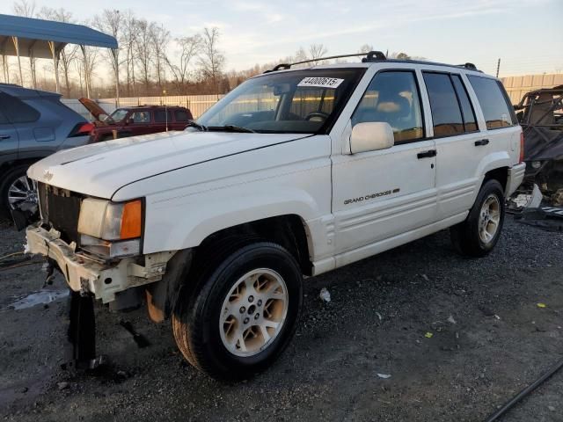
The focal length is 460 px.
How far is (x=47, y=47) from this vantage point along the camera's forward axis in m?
19.0

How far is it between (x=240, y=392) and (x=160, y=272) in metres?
0.93

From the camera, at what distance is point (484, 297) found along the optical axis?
13.6ft

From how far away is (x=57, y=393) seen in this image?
2.78m

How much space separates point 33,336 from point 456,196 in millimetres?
3826

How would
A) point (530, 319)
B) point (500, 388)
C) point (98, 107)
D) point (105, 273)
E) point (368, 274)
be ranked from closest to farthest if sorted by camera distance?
point (105, 273)
point (500, 388)
point (530, 319)
point (368, 274)
point (98, 107)

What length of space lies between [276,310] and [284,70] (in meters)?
2.19

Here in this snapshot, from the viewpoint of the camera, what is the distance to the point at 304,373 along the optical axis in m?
2.98

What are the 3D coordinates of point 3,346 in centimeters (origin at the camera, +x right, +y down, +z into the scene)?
(-200, 98, 329)

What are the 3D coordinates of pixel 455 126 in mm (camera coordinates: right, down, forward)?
(1657, -810, 4363)

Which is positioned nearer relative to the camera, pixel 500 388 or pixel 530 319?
pixel 500 388

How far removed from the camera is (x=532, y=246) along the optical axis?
5609 millimetres

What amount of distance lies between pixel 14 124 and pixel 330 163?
16.5 feet

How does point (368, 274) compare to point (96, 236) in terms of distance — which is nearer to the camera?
point (96, 236)

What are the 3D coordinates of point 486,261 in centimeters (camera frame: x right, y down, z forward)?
(227, 56, 507)

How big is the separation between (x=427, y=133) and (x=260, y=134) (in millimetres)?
1599

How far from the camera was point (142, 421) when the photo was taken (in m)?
2.53

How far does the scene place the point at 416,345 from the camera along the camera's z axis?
3324mm

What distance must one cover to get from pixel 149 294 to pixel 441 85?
10.7 ft

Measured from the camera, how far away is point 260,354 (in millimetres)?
2908

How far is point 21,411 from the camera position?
2.61 metres

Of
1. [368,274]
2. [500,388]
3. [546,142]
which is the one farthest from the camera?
[546,142]

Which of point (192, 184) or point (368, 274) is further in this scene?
point (368, 274)
